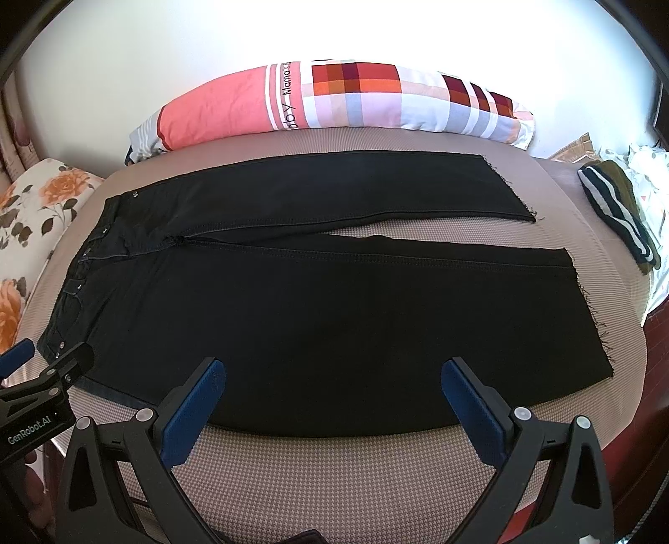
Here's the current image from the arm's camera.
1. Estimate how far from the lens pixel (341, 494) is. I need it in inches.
Roughly 5.2 in
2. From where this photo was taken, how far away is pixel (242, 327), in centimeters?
Roughly 21.6 cm
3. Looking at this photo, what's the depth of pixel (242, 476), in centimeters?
Roughly 14.1 cm
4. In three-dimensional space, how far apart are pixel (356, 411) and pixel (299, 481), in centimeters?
Roughly 6.7 cm
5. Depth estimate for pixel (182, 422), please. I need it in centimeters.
Roughly 6.6 cm
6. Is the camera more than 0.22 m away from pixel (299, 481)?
No
